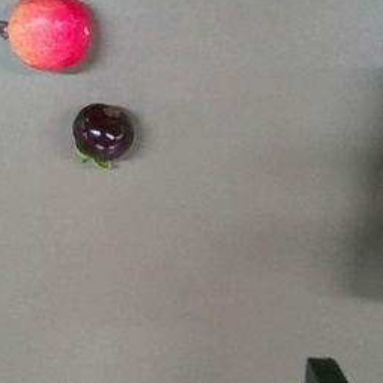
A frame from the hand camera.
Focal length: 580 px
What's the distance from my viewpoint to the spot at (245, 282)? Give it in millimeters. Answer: 652
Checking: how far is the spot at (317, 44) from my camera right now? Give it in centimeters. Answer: 60.2
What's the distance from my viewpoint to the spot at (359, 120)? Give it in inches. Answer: 24.4
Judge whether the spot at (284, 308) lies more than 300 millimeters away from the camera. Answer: Yes
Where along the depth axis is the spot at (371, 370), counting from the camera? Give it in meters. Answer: 0.675
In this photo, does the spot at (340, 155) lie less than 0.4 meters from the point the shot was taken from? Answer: No
